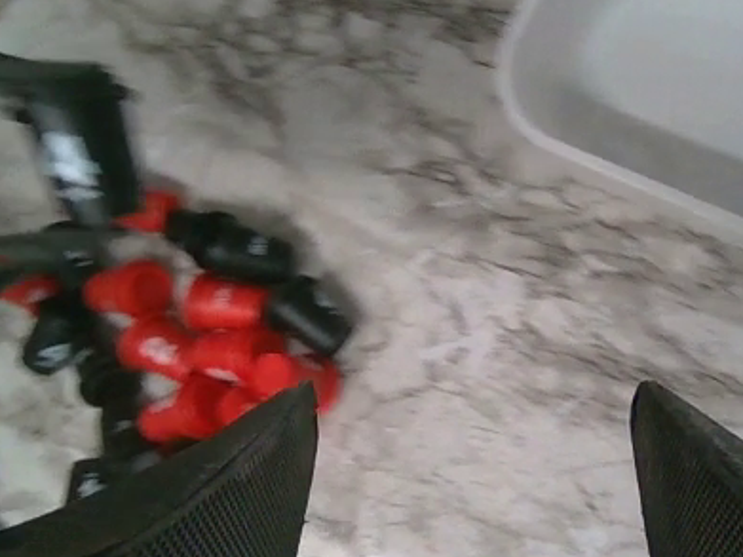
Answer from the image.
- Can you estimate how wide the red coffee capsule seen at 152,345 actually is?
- Roughly 0.040 m
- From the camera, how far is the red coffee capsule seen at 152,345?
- Roughly 0.415 m
